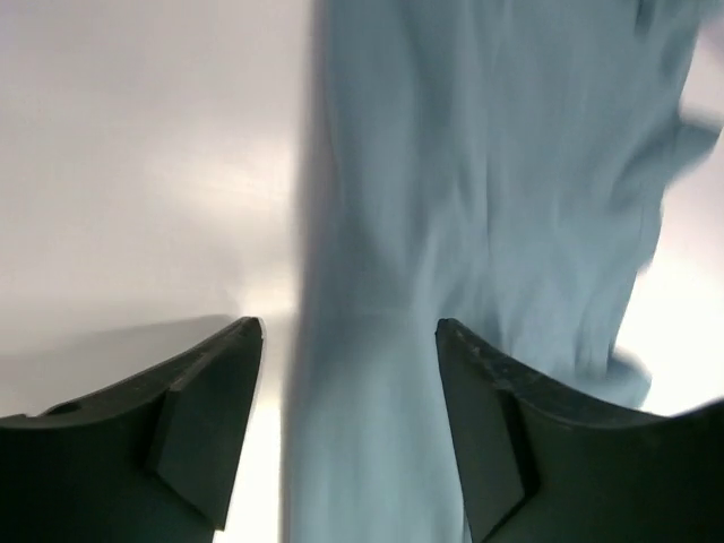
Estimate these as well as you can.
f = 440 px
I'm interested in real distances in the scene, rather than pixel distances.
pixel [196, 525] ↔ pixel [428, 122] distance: 16.2 cm
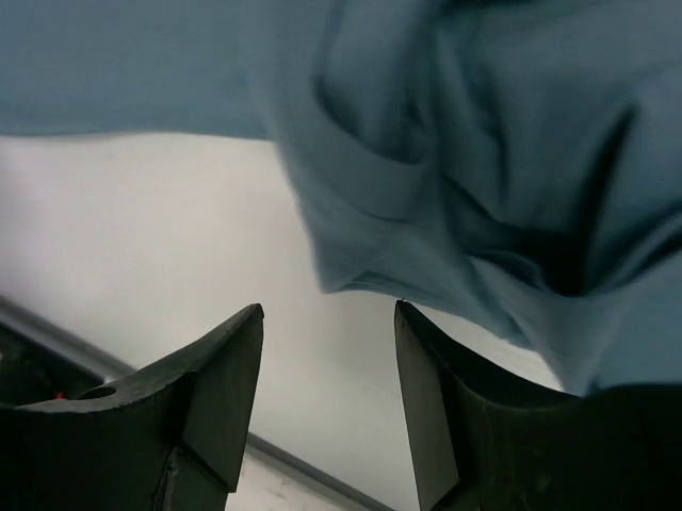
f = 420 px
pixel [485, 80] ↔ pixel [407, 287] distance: 9.6 cm
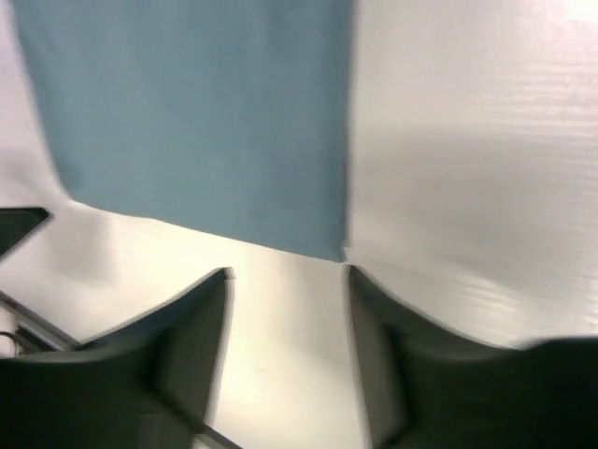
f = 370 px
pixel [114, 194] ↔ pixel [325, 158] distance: 19.4 cm
